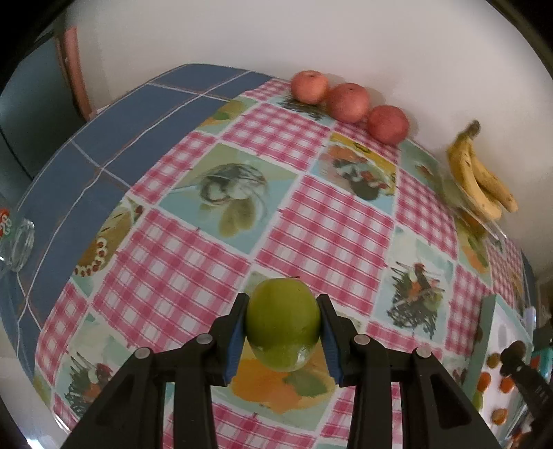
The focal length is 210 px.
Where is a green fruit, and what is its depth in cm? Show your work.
Location: (283, 314)
Edge pixels: (245, 324), (320, 324)
Apparent size = 320 - 245 = 75 px
Physical size ≈ 3.5 cm
Depth = focal length * physical size / apparent size = 210 * 3.5 / 75 = 9.8 cm
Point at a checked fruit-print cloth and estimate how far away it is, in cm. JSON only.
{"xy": [311, 222], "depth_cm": 21.3}
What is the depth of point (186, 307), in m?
0.159
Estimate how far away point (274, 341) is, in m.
0.087
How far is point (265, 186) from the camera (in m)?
0.222
